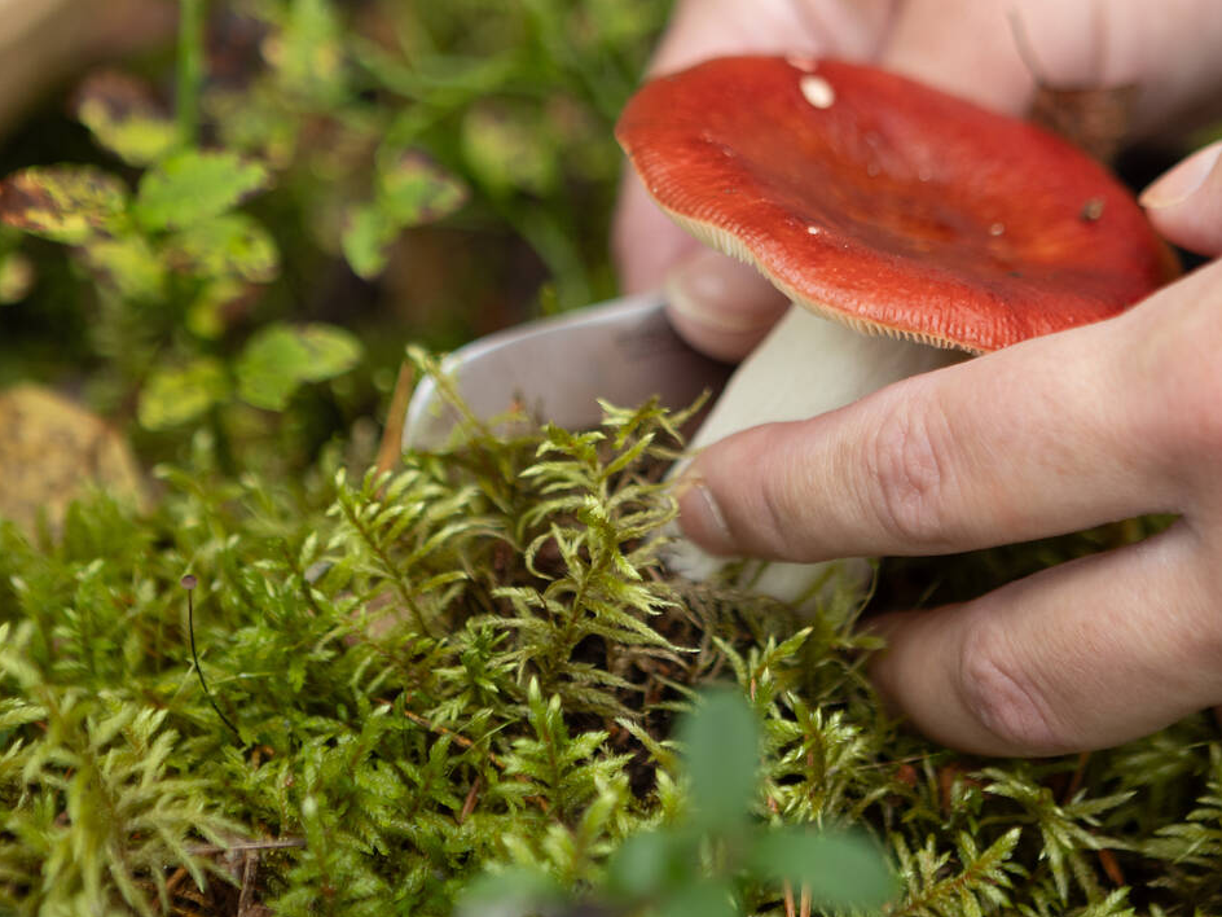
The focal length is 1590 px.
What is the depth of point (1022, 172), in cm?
23.9
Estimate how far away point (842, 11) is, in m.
0.316
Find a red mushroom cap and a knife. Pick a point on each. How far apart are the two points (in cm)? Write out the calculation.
Red mushroom cap: pixel (892, 198), depth ≈ 23.8 cm
Knife: pixel (565, 372), depth ≈ 25.7 cm
Gap across the image ≈ 5.7 cm
Depth gap = 25.7 − 23.8 = 1.9 cm
Distance = √(gap across the image² + depth gap²) = √(5.7² + 1.9²) = 6.0 cm
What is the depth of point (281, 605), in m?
0.216
